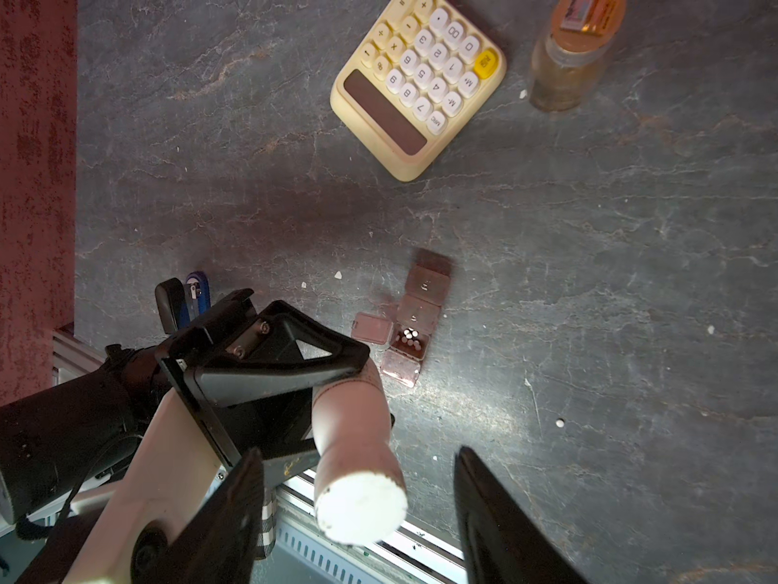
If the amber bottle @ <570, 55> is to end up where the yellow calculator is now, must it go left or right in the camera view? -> left
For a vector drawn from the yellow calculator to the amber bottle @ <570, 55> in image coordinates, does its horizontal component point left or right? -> right
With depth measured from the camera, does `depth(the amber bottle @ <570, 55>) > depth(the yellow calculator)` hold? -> no
